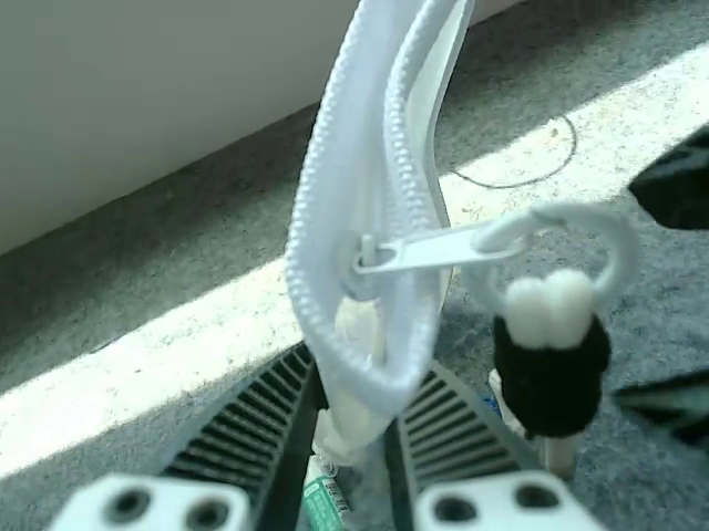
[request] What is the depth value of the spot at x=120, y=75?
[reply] 41.4 centimetres
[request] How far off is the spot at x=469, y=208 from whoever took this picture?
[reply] 35.1 centimetres
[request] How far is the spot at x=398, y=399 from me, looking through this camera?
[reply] 9.4 centimetres
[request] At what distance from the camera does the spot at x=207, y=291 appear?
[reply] 37.2 centimetres
